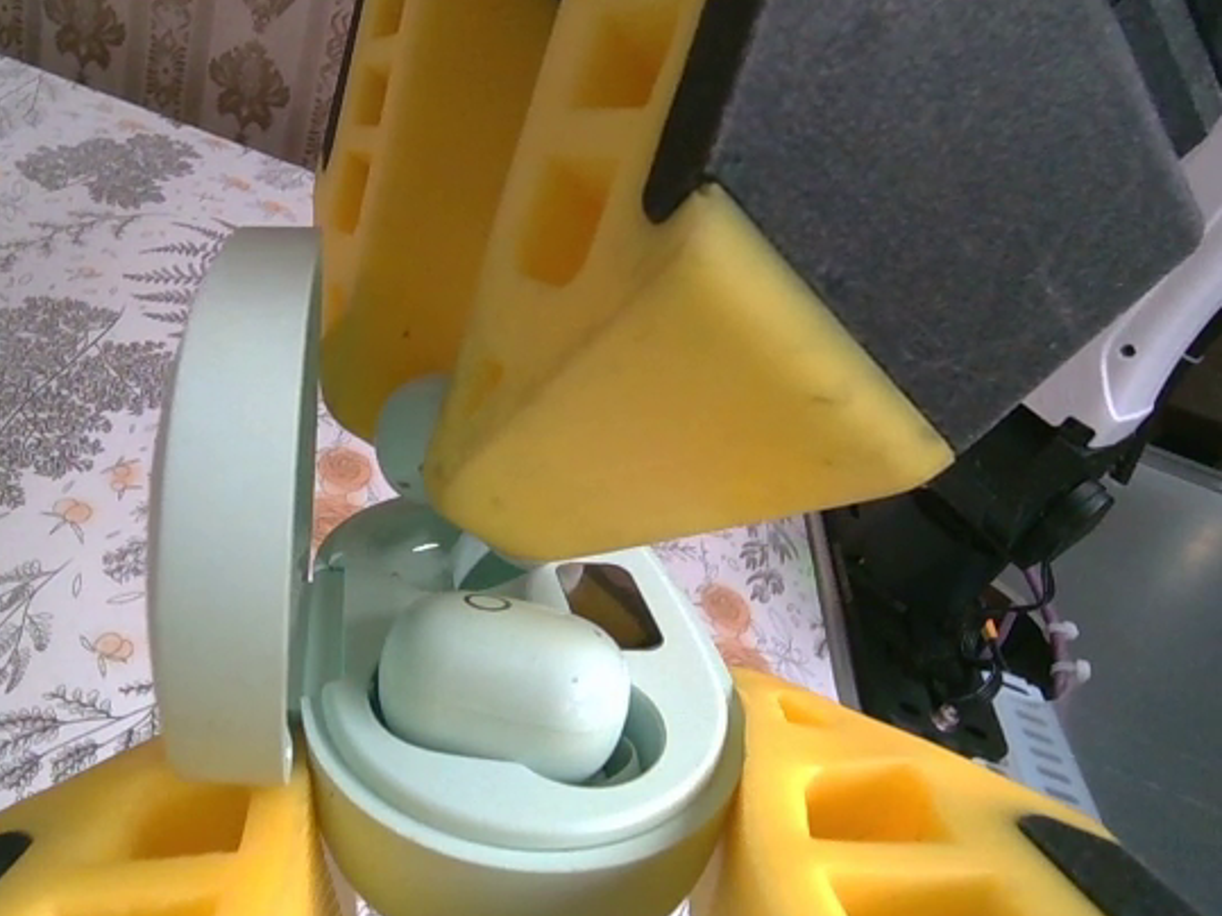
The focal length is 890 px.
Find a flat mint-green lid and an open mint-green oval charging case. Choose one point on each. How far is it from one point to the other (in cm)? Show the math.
Flat mint-green lid: pixel (236, 515), depth ~ 5.8 cm
Open mint-green oval charging case: pixel (531, 844), depth ~ 6.1 cm
Difference across the image ~ 3.1 cm
Depth difference = 6.1 - 5.8 = 0.3 cm
Distance = sqrt(difference across the image**2 + depth difference**2) = sqrt(3.1**2 + 0.3**2) = 3.1 cm
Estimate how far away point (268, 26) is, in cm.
68.7
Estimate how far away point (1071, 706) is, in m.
0.471
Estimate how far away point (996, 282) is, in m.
0.066
